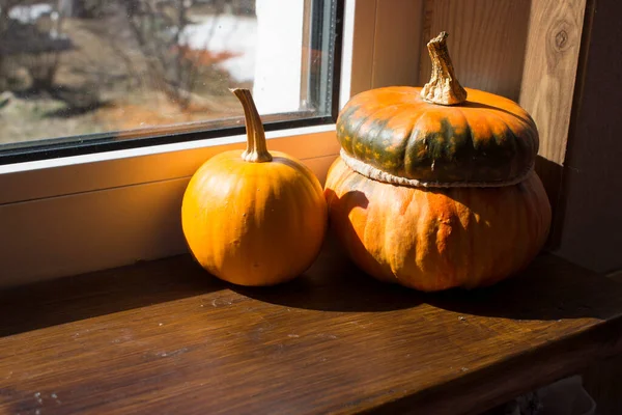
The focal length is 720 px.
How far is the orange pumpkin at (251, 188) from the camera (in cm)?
94.7
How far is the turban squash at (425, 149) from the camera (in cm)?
92.9
